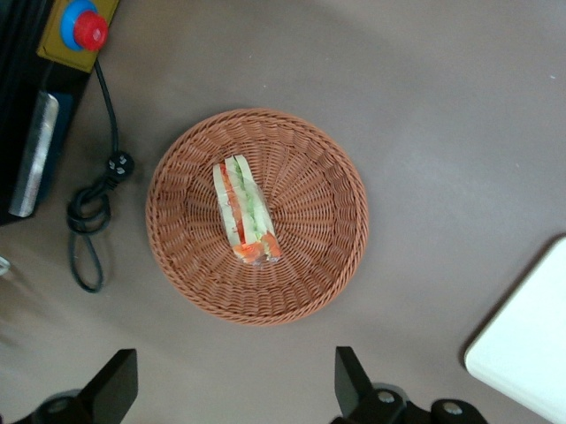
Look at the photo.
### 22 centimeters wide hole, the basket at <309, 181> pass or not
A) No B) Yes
A

